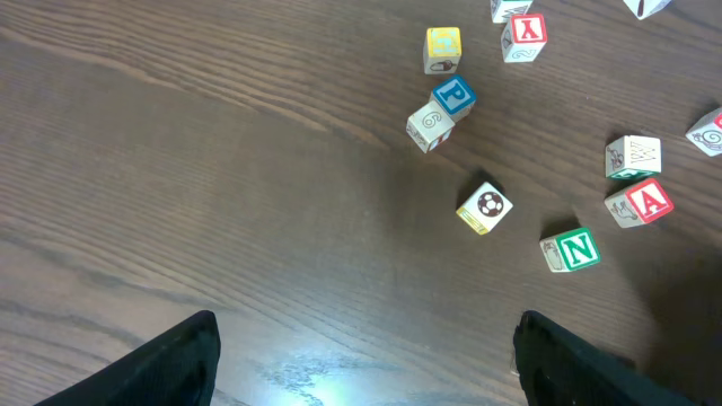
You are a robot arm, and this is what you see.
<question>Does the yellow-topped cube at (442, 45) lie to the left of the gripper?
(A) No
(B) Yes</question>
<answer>A</answer>
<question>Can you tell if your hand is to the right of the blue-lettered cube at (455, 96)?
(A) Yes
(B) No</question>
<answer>B</answer>
